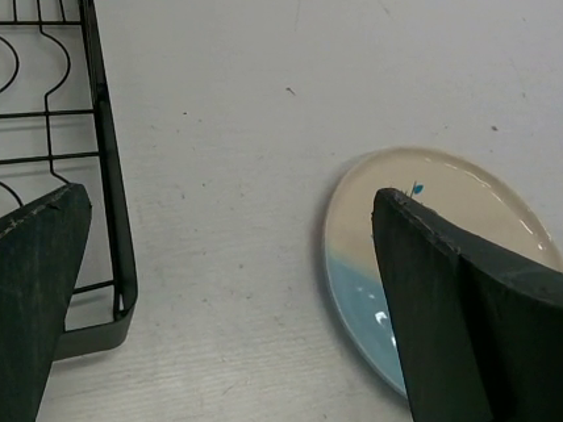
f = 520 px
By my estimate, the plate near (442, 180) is 42.7 centimetres from the camera.
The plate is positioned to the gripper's right.
